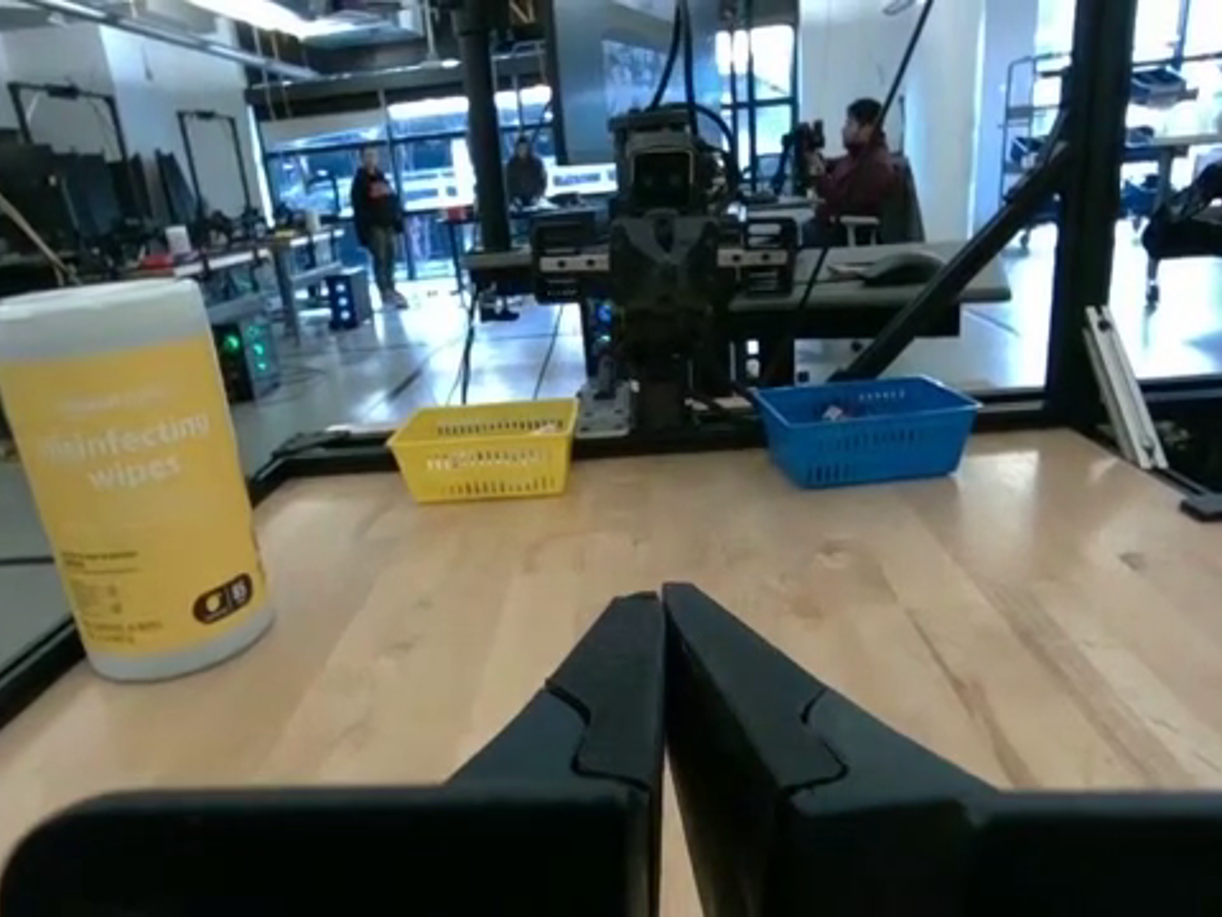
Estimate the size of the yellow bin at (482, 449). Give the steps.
True size ≈ 14.4 cm
Opposite edges: (396, 457), (572, 446)
Size in pixels = √((572 - 396)² + (457 - 446)²) = 176 px
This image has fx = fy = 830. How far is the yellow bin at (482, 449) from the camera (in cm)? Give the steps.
Distance from the camera = focal length · true size / size in pixels = 830 · 14.4 / 176 = 67.9 cm
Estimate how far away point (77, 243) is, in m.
3.704
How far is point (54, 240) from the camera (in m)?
3.678
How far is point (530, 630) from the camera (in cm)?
48.2
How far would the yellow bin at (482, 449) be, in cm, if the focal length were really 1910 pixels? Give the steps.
Distance from the camera = focal length · true size / size in pixels = 1910 · 14.4 / 176 = 156.3 cm
